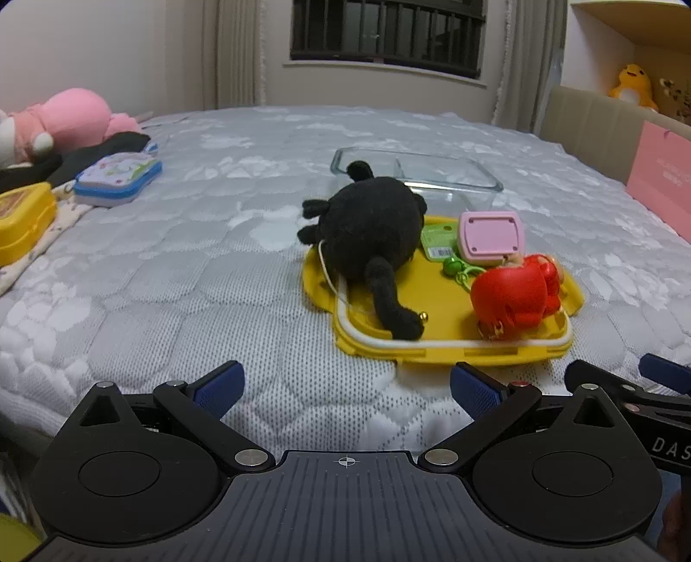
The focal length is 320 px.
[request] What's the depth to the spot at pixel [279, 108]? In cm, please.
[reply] About 117 cm
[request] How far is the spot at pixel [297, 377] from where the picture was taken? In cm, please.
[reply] About 18 cm
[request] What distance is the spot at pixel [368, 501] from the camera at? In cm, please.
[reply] About 5 cm
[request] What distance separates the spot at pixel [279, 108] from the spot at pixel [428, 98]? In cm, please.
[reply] About 129 cm
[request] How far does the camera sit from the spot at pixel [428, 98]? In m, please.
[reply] About 1.95 m
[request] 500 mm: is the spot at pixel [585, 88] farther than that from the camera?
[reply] Yes
